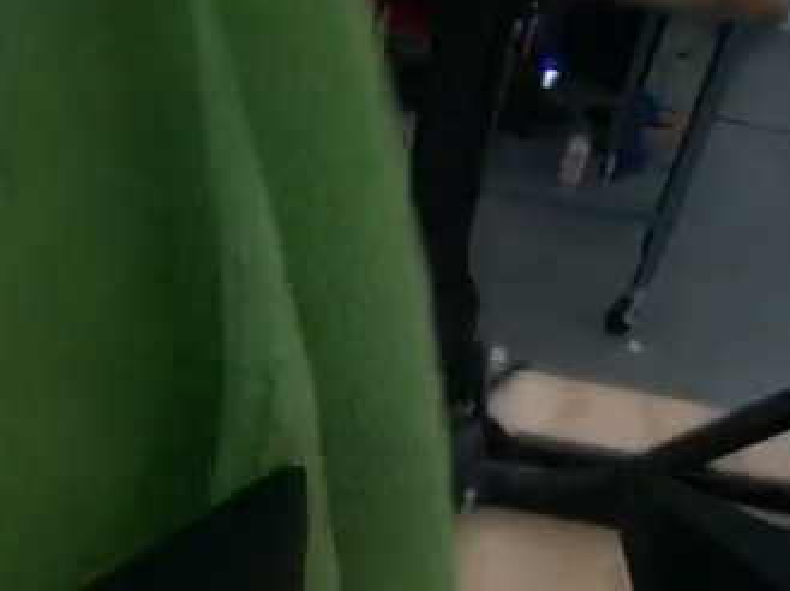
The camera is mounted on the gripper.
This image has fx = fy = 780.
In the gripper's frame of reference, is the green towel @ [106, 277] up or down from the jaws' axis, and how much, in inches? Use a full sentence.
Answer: The gripper's vertical error to the green towel @ [106, 277], expressed in its own frame, is 1.3 in up.
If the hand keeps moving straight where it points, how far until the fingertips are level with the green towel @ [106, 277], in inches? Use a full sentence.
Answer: The axial distance from the jaws to the green towel @ [106, 277] is 0.3 in.
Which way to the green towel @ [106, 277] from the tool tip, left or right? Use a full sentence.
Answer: The side of the gripper that the green towel @ [106, 277] is on is the left.
